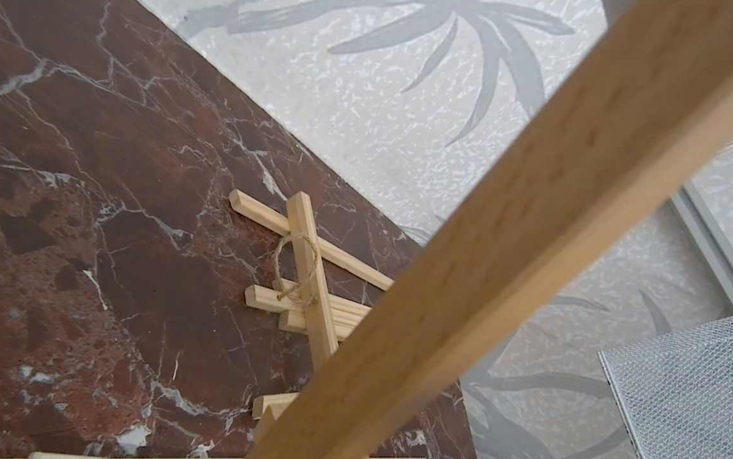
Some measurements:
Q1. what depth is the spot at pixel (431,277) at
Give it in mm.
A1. 82 mm

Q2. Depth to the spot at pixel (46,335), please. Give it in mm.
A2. 211 mm

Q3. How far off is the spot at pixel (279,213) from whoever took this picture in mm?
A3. 460 mm

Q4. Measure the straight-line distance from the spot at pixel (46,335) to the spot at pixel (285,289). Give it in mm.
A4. 203 mm

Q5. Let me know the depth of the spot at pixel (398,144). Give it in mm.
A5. 665 mm

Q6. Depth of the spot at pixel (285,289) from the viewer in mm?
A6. 386 mm

